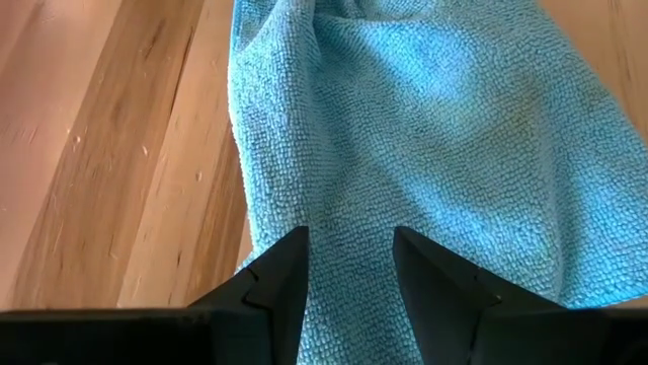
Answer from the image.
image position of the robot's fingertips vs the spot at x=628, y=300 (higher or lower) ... higher
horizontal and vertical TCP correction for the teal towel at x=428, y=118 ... 3.5 cm to the right, 3.4 cm up
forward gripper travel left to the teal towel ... 5.2 cm
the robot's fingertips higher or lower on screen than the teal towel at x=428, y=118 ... lower
